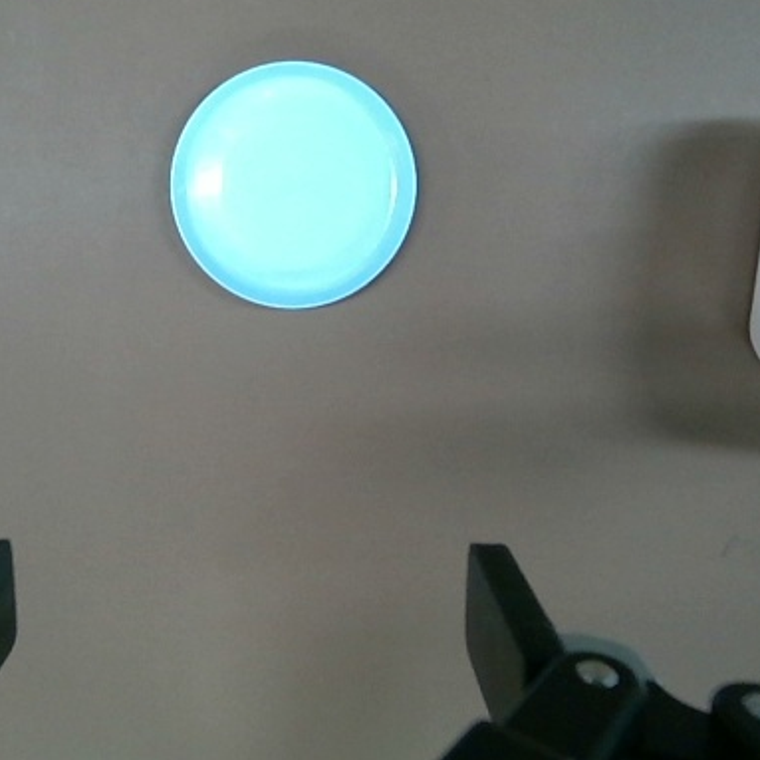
the light blue plate at column 292, row 167 width across (inches):
7
camera depth of the light blue plate at column 292, row 167 (inches):
23
